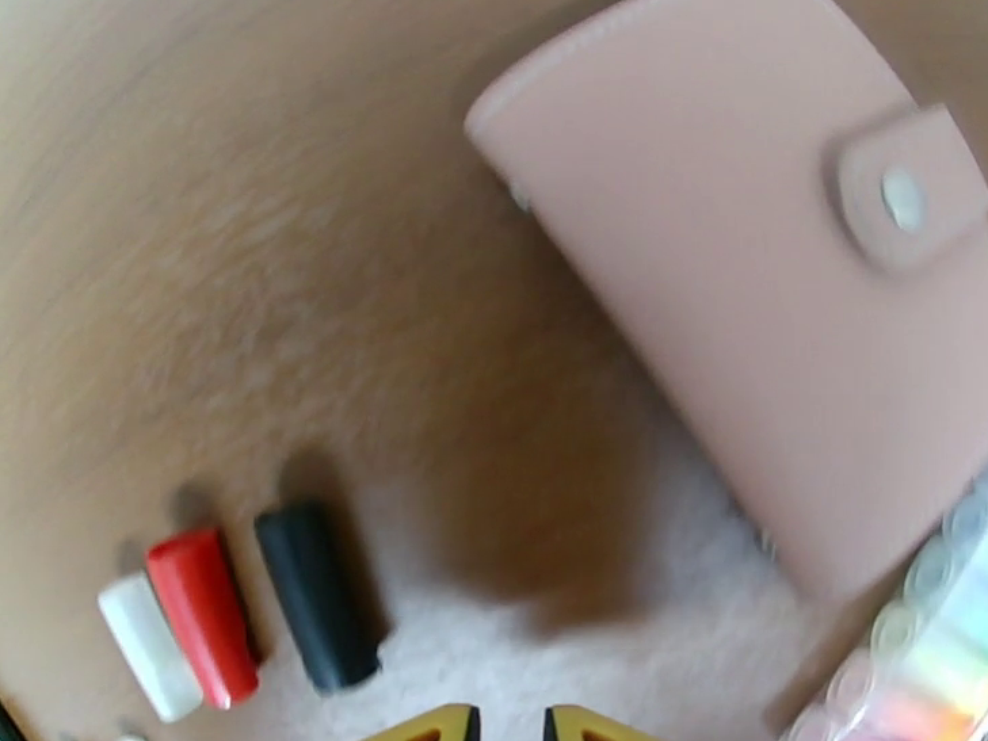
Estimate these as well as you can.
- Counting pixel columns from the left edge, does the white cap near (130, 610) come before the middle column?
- yes
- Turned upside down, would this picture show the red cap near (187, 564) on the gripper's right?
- yes
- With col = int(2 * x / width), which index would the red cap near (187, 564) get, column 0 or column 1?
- column 0
